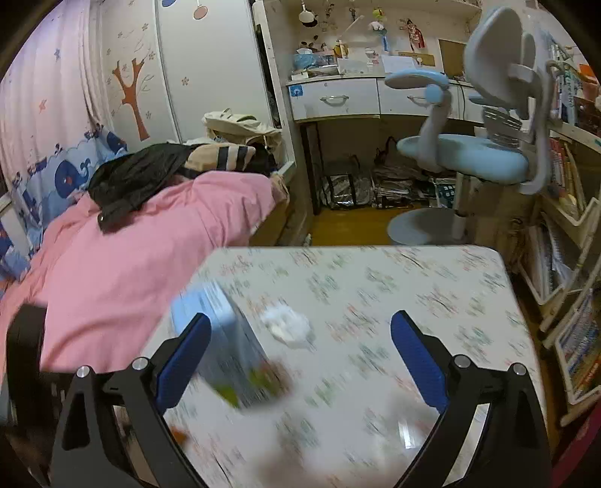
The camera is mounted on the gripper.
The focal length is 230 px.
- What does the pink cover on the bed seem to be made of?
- Fabric
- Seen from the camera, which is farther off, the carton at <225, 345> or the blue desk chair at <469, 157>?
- the blue desk chair
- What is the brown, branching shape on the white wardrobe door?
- It is a picture of a tree.
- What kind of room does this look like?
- A bedroom
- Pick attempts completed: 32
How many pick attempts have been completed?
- 32 pick attempts have been completed.
